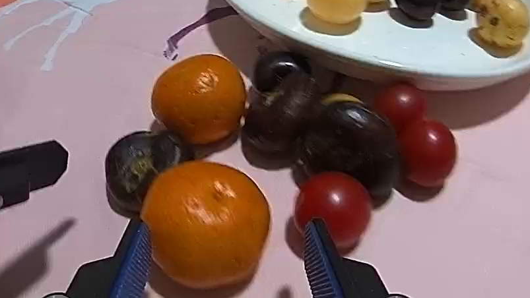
Prompt: Would a ruler show the orange near (206, 216) as wider than 6.2 centimetres? Yes or no?
Response: no

Prompt: How far is the orange near (206, 216) from where the picture was taken? Answer in a sentence.
Response: The orange near (206, 216) appears at a camera distance of 13 centimetres.

